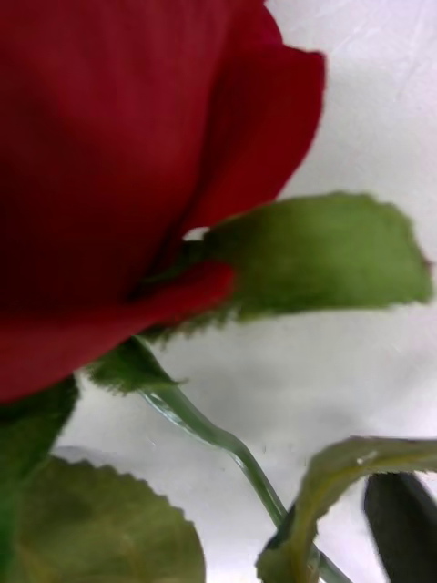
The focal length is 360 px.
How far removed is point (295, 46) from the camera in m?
0.06

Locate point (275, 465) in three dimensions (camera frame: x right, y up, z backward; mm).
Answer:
(18, -53, -109)

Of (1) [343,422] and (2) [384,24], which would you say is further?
(1) [343,422]

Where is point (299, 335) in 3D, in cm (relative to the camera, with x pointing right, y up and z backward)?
(2.0, -1.1, -8.7)

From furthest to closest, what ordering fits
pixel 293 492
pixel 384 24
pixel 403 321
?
pixel 293 492 → pixel 403 321 → pixel 384 24

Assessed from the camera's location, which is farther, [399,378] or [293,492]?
[293,492]

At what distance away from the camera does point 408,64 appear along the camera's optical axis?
0.06 metres

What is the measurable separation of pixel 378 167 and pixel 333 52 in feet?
0.07

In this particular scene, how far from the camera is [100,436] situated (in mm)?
103

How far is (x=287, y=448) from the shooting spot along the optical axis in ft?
0.34

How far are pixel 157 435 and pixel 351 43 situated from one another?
10.3 cm

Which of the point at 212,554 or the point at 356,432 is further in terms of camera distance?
the point at 212,554

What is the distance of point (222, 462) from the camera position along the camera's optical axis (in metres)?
0.11

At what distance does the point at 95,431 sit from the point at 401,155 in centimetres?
10.3

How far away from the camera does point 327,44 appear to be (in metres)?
0.06

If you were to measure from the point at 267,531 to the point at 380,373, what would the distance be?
7.4 cm

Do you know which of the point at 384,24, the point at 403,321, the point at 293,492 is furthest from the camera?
the point at 293,492

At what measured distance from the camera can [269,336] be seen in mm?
88

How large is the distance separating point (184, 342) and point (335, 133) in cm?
5.7

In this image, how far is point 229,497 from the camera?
115 mm

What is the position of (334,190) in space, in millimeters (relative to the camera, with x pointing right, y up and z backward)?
(24, 20, -72)

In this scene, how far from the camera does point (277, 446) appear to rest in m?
0.10

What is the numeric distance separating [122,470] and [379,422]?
7.9cm
